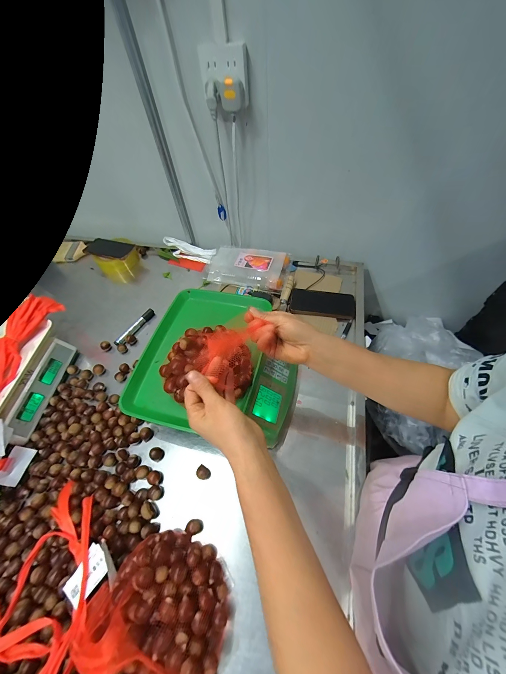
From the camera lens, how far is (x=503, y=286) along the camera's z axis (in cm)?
71.1

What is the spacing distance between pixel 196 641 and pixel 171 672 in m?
0.04

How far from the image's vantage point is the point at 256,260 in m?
0.69

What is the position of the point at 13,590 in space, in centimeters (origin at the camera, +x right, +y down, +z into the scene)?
(-36.3, 38.4, 37.6)

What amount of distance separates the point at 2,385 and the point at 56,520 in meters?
0.28

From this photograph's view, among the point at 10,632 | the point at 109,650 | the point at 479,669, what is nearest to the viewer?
the point at 479,669

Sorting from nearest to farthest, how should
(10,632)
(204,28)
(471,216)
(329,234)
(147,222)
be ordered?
1. (10,632)
2. (204,28)
3. (471,216)
4. (147,222)
5. (329,234)

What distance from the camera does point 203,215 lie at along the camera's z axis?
721mm

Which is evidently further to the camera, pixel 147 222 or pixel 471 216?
pixel 147 222

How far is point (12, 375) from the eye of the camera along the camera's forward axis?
501 mm

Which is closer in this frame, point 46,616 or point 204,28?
point 46,616

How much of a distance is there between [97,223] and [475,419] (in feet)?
3.39

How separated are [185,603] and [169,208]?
0.85m

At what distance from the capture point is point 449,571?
186 mm

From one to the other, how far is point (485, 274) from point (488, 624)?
35.12 inches

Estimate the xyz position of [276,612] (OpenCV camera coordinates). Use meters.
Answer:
(0.019, 0.220, 0.198)

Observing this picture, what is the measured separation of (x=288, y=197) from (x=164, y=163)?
340 millimetres

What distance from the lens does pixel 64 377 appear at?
0.57 m

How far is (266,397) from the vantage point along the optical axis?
479 millimetres

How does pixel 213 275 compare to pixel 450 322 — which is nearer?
pixel 213 275

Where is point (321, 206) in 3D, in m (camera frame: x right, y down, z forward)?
(0.204, -0.392, 0.742)

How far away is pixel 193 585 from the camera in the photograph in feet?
1.16

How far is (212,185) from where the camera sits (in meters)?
0.64
